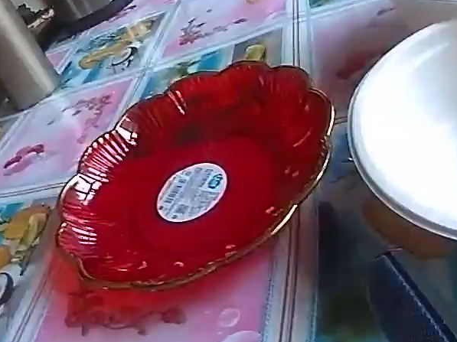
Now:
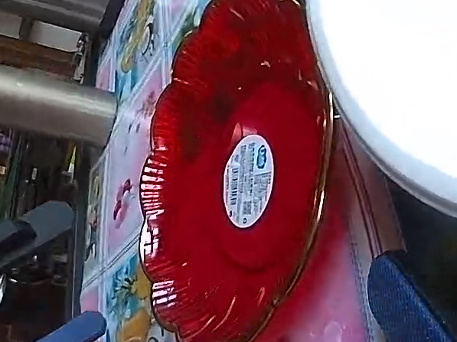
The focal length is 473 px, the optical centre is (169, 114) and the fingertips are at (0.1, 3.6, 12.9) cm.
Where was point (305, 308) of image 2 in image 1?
[207, 293]
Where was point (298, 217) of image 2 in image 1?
[239, 229]
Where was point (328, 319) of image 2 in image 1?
[229, 306]
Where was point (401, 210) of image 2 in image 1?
[323, 251]
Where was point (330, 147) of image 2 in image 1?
[306, 195]
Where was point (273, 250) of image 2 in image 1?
[197, 245]
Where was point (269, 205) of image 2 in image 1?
[207, 214]
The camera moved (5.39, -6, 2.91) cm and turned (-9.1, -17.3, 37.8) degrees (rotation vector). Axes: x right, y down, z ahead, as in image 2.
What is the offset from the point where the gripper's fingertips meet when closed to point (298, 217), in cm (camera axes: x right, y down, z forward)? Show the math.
Match in image 1: (239, 229)
Lens distortion: small
Corrected for the turn = (239, 229) rotated by (9.1, 17.3, -37.8) degrees = (423, 43)
Parallax in y = 43 - 217 = -174 px
Pixels from centre = 43 - 114 = -71 px
Depth = (focal length * move down - pixels from centre * move ahead) / parallax = (473 * (-6) - (-71) * 2.91) / (-174) = (-2838 - (-206.61)) / (-174) = -2631.39 / (-174) = 15.1 cm
Right of the camera ~ 4.3 cm
Down from the camera ~ 3.4 cm
Offset = (right, down, depth) - fingertips = (4.3, 3.4, 15.1) - (0.1, 3.6, 12.9) = (4.2, -0.2, 2.2) cm
If I closed now, would that point be between the fingertips? no
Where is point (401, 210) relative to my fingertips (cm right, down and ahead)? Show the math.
Match in image 1: (323, 251)
Lens distortion: significant, but it mostly cancels in the depth
Corrected for the turn = (323, 251) rotated by (9.1, 17.3, -37.8) degrees = (529, 2)
Parallax in y = 2 - 210 = -208 px
Pixels from centre = 2 - 114 = -112 px
Depth = (focal length * move down - pixels from centre * move ahead) / parallax = (473 * (-6) - (-112) * 2.91) / (-208) = (-2838 - (-325.92)) / (-208) = -2512.08 / (-208) = 12.1 cm
Right of the camera ~ 6.6 cm
Down from the camera ~ 2.7 cm
Offset = (right, down, depth) - fingertips = (6.6, 2.7, 12.1) - (0.1, 3.6, 12.9) = (6.5, -0.9, -0.8) cm
If I closed now, would that point be between the fingertips? no
